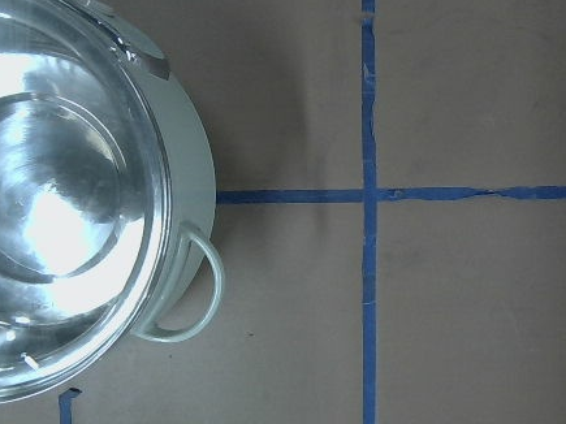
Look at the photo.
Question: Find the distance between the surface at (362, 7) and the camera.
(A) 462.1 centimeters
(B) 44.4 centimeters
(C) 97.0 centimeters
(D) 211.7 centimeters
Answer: (B)

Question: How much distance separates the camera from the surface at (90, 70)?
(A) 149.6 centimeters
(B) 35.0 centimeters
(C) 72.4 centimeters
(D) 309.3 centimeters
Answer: (B)

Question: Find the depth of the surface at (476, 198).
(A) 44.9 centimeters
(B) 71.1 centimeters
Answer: (A)

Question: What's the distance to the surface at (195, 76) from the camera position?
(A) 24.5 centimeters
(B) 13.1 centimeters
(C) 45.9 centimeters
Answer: (C)

